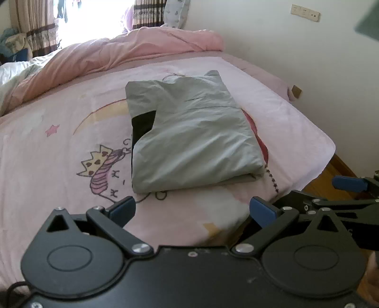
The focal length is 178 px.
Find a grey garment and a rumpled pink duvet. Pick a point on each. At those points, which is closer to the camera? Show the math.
Grey garment: at (193, 132), depth ≈ 40.0 cm
Rumpled pink duvet: at (113, 56), depth ≈ 79.7 cm
Depths: 40.0 < 79.7
Closer: grey garment
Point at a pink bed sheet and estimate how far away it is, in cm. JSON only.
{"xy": [47, 151], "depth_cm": 37.9}
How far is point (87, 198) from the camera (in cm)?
31.4
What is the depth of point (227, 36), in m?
1.640
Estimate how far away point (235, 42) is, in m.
1.581
